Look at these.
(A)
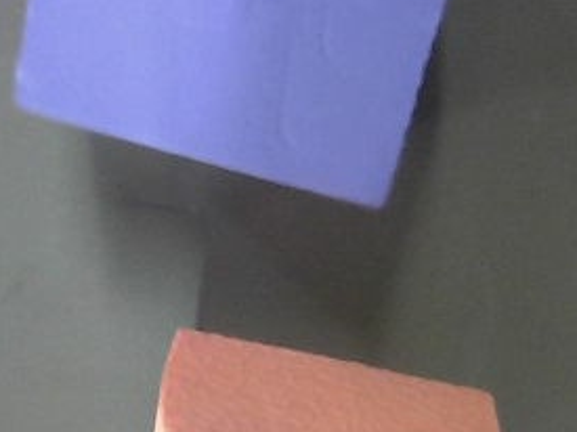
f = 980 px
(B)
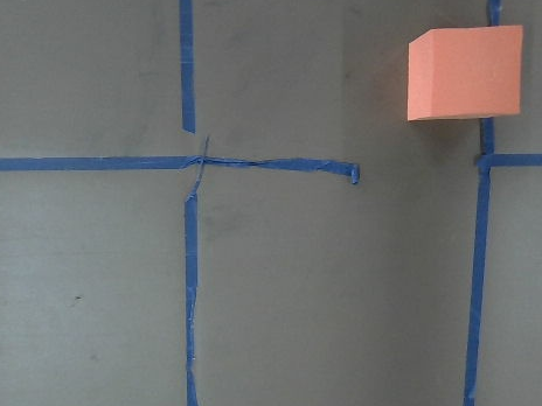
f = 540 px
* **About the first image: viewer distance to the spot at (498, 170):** 22cm.
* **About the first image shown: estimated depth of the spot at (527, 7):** 21cm.
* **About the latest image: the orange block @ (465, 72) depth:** 37cm.
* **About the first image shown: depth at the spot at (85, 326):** 22cm.
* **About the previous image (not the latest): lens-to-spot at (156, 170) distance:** 21cm.
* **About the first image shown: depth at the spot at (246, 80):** 16cm.
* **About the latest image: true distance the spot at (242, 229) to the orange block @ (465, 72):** 20cm.
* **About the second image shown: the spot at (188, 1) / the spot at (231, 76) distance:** 6cm.
